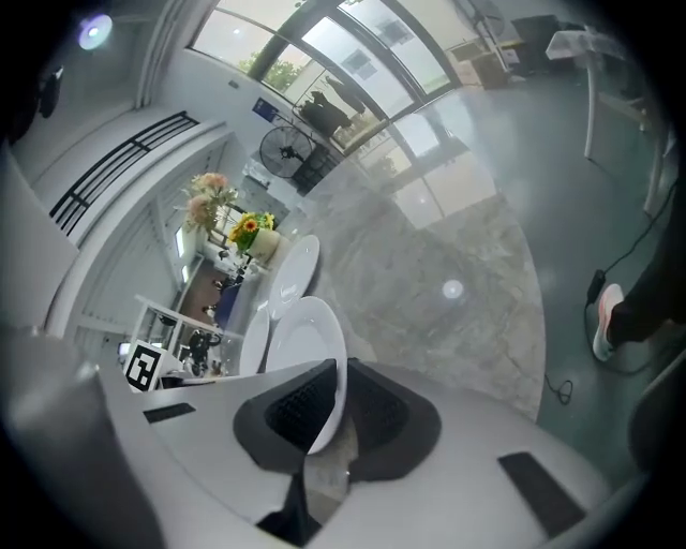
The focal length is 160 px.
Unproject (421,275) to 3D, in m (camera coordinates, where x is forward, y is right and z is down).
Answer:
(0.108, 0.055, -0.002)

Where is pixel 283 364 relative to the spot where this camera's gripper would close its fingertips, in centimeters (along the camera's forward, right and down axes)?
(4.6, -5.7, 3.8)

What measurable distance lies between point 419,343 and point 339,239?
0.166m

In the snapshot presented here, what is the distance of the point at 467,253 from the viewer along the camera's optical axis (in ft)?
0.287

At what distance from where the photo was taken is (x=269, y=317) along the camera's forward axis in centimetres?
26.7

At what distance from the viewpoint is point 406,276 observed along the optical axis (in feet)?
0.382

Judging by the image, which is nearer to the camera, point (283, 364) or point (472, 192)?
point (472, 192)

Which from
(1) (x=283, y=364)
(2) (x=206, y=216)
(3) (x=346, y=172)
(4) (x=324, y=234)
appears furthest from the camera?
(2) (x=206, y=216)

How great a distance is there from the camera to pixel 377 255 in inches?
5.84

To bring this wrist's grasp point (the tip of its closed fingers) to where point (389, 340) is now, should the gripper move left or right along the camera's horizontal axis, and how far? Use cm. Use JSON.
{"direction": "right", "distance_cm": 3.8}

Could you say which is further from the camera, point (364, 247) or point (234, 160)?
point (234, 160)

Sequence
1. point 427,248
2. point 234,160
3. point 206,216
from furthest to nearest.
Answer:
point 234,160, point 206,216, point 427,248

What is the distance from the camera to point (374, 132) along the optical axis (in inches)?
92.43

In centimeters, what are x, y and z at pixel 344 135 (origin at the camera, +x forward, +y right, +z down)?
(247.7, 0.5, -272.6)

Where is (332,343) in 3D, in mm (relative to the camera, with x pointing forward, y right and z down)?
(126, -9, 53)

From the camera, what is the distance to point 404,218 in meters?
0.142

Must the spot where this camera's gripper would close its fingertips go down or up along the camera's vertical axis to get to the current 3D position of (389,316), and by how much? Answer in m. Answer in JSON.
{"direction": "up", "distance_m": 0.025}

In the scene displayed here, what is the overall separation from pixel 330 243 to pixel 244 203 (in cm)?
418.8

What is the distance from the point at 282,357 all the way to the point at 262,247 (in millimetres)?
443

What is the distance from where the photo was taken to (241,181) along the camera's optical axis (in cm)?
309.7

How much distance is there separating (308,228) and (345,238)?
0.168 metres

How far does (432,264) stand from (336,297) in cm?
10.0

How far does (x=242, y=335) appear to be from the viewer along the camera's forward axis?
418mm

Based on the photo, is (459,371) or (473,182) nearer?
(459,371)

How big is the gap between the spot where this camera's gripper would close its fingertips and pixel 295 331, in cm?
6.5

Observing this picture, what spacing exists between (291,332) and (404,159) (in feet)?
0.868

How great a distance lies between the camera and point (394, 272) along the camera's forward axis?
126mm
